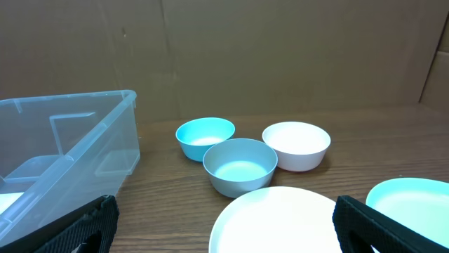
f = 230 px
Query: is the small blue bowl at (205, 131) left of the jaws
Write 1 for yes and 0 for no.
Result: 1
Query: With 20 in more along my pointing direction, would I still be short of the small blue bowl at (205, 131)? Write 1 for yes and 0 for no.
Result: 0
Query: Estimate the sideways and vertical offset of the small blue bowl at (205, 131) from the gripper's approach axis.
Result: left by 1.6 in, down by 6.1 in
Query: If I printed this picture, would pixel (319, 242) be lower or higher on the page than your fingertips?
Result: lower
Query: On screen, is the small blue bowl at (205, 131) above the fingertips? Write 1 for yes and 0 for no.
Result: 1
